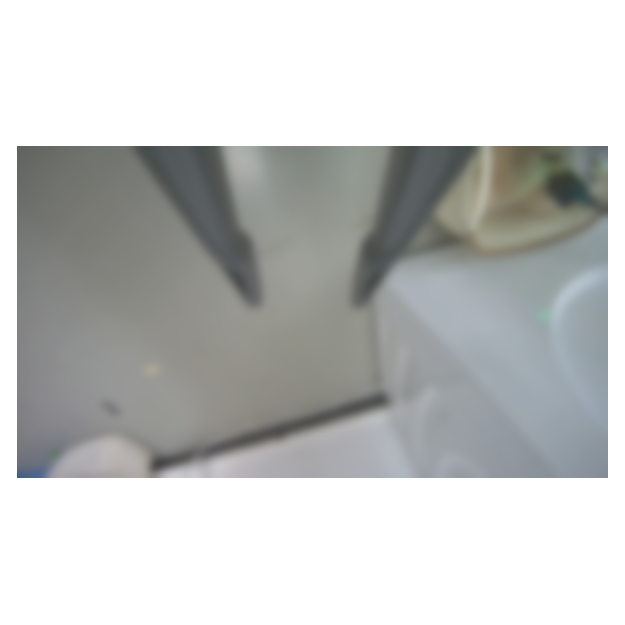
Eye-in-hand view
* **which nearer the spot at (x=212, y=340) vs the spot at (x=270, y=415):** spot at (x=212, y=340)
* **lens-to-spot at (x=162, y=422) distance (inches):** 27.9
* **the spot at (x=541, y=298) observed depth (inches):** 12.0
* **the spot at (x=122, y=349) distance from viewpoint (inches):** 20.9
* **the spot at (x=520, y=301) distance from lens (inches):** 12.2
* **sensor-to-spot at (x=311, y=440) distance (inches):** 29.8
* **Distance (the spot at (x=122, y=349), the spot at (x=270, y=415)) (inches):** 18.9
